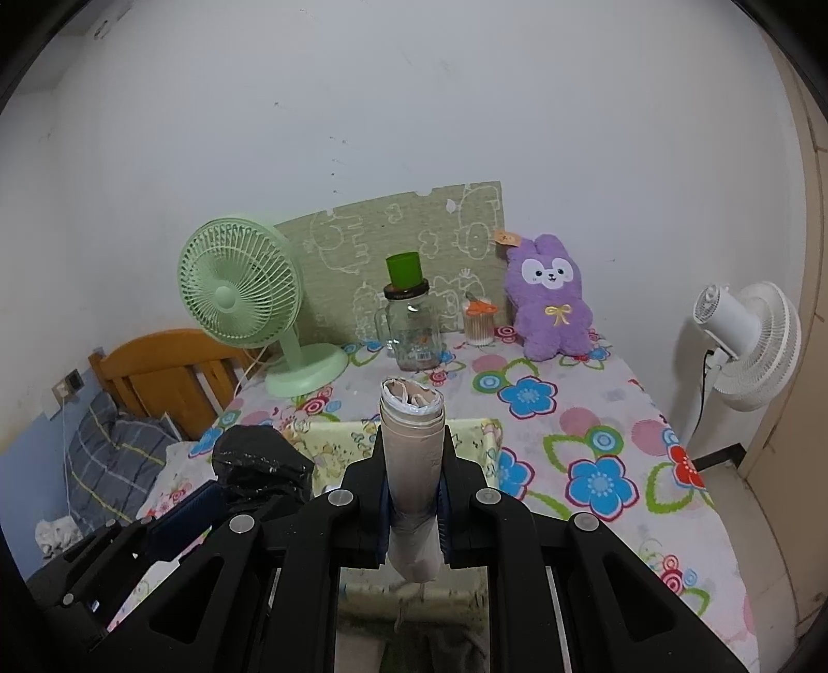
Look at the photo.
1. If you rotated the image a full 360 degrees, which side of the beige roll would the purple plush rabbit be on, left or right?
[A] right
[B] left
A
2. If a robot told to pick up whichever of the purple plush rabbit or the beige roll is on the left grabbed the wrong one, which did it grab?
[A] the beige roll
[B] the purple plush rabbit
B
3. If this photo were flipped upside down, would the beige roll appear below the purple plush rabbit?
[A] yes
[B] no
B
4. If the camera can't move and both are equally far away, which of the purple plush rabbit or the beige roll would need a more telephoto setting to fill the picture?
[A] the purple plush rabbit
[B] the beige roll
B
5. The left gripper takes the purple plush rabbit and the right gripper takes the beige roll, both held across their width. Which gripper is opened further, right arm or left arm?
[A] right arm
[B] left arm
B
